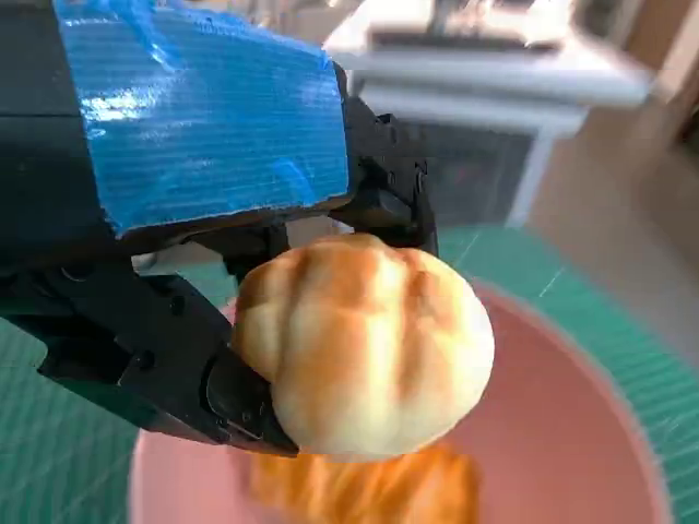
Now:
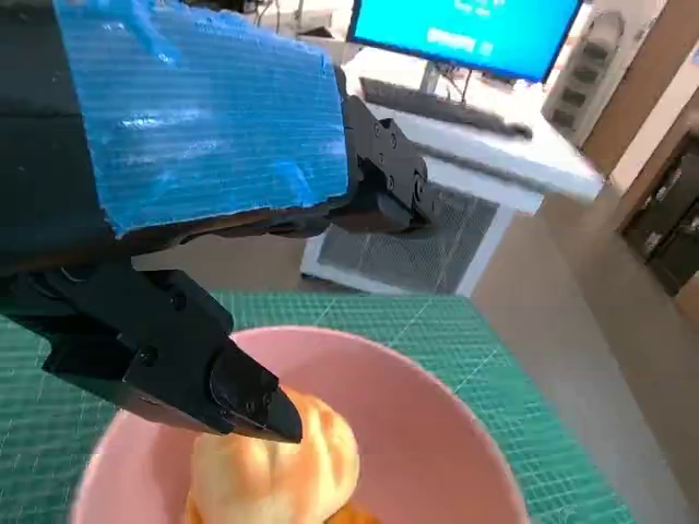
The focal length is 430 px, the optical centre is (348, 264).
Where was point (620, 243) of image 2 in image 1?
[677, 154]
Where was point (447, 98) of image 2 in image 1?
[461, 29]
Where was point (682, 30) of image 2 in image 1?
out of view
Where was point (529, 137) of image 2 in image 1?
[560, 49]
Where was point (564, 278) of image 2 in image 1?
[618, 201]
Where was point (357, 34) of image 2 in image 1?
out of view
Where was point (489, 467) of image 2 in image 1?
[578, 383]
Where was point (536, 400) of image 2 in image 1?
[614, 317]
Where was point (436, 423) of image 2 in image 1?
[509, 347]
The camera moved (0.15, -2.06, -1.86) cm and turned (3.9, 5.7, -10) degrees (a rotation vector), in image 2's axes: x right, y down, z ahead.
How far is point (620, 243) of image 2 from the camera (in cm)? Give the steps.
Same point in image 1: (677, 154)
Lens distortion: small
Corrected for the turn = (677, 154) rotated by (-3.9, -5.7, 10) degrees = (621, 241)
Parallax in y = 241 − 243 = -2 px, too small to triangulate
Depth ≈ 279.6 cm
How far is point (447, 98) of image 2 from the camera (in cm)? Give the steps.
Same point in image 1: (461, 29)
Lens distortion: small
Corrected for the turn = (461, 29) rotated by (-3.9, -5.7, 10) degrees = (448, 89)
Parallax in y = 89 − 98 = -9 px, too small to triangulate
Depth ≈ 115.5 cm
